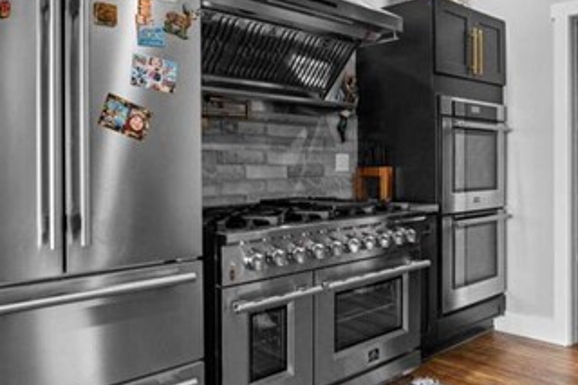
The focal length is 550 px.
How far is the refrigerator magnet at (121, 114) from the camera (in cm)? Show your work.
Endpoints: (101, 107), (149, 126)
Actual size ≈ 16.8 cm
Apparent size = sqrt((149 - 101)^2 + (126 - 107)^2) = 52 px
Distance = focal length * actual size / apparent size = 550 * 16.8 / 52 = 177.7 cm
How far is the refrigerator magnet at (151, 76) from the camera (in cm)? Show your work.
Endpoints: (130, 68), (177, 78)
Actual size ≈ 16.4 cm
Apparent size = sqrt((177 - 130)^2 + (78 - 68)^2) = 48 px
Distance = focal length * actual size / apparent size = 550 * 16.4 / 48 = 187.9 cm
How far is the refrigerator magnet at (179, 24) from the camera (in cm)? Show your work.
Endpoints: (163, 22), (200, 21)
Actual size ≈ 13.2 cm
Apparent size = sqrt((200 - 163)^2 + (22 - 21)^2) = 37 px
Distance = focal length * actual size / apparent size = 550 * 13.2 / 37 = 196.2 cm
